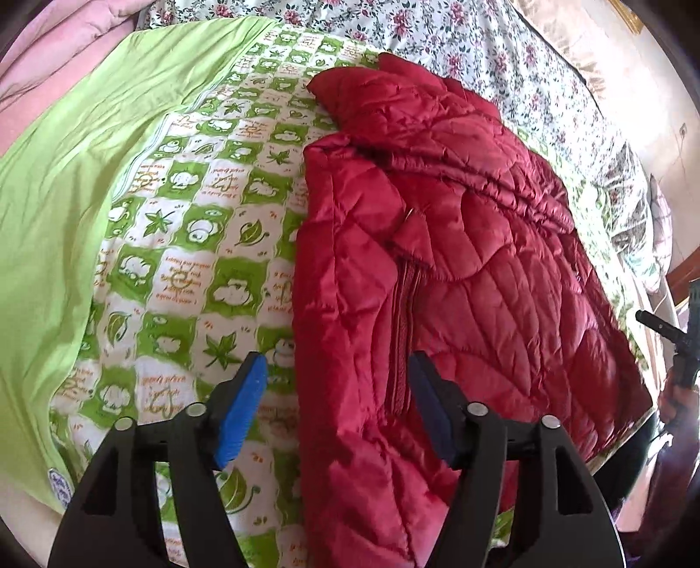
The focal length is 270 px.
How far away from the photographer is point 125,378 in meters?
0.115

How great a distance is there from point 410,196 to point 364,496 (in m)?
0.225

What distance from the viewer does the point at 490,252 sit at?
0.231m

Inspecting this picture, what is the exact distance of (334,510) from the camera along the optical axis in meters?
0.086

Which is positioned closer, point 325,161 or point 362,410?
point 362,410

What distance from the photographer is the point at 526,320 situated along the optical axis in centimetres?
21.5

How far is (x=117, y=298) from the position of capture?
13.9 cm

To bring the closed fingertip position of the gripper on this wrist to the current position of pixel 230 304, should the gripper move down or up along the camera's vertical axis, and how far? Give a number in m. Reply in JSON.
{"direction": "up", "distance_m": 0.022}

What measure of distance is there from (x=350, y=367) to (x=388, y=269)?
0.081m

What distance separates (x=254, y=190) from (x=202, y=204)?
0.046m

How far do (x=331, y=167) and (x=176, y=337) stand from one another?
0.556ft

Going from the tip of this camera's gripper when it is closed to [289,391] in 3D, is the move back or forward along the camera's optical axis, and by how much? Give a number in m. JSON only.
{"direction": "forward", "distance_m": 0.027}

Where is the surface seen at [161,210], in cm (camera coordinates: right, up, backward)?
(-14.4, 6.1, -18.1)

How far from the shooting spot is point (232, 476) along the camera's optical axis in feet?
0.331

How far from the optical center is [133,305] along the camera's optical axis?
0.464 feet

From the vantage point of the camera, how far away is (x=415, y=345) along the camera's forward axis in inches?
6.66

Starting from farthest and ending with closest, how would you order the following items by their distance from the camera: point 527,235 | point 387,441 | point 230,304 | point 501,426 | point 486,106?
point 486,106, point 527,235, point 230,304, point 387,441, point 501,426

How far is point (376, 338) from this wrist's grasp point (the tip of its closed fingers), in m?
0.038

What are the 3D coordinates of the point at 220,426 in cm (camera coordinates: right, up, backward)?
(-3.4, -4.1, -6.5)

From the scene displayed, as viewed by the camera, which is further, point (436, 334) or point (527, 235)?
point (527, 235)

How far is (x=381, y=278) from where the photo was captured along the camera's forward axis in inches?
7.14

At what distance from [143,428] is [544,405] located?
298 mm

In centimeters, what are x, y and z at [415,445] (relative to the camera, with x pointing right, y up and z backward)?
(4.3, -8.8, -12.5)

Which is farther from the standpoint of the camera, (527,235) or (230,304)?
(527,235)

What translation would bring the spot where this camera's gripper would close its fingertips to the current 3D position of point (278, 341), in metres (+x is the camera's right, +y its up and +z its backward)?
(-0.038, -0.001, -0.038)

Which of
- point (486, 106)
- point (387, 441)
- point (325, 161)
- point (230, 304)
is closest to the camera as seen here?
point (387, 441)

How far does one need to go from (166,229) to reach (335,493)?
20.7 cm
